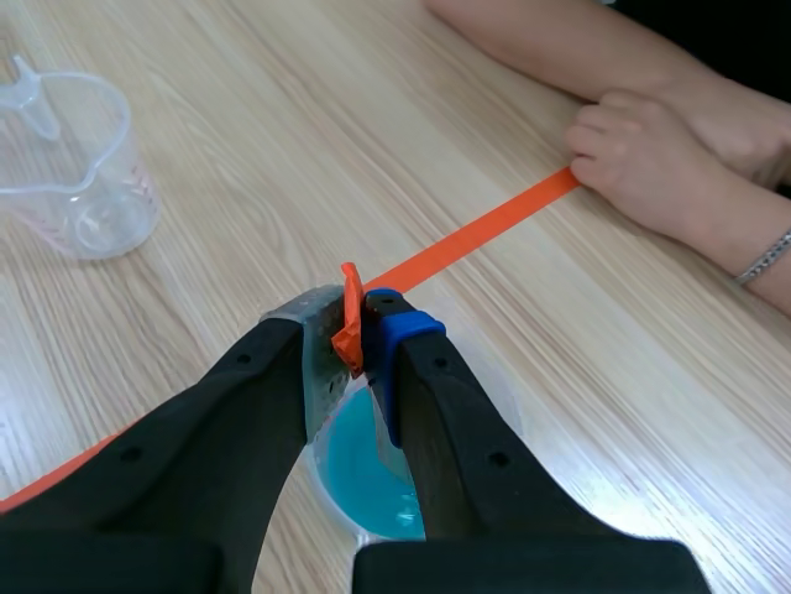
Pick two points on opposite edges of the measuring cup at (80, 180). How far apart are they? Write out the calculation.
Actual size: about 11.1 cm
Edge pixels: (80, 73), (80, 258)
Apparent size = 258 - 73 = 185 px
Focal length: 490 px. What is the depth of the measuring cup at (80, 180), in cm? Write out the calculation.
Depth = focal length * actual size / apparent size = 490 * 11.1 / 185 = 29.4 cm
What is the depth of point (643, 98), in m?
0.35
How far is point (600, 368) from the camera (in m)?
0.31
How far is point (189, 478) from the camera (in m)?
0.07
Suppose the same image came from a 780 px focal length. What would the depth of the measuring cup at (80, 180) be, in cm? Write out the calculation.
Depth = focal length * actual size / apparent size = 780 * 11.1 / 185 = 46.8 cm
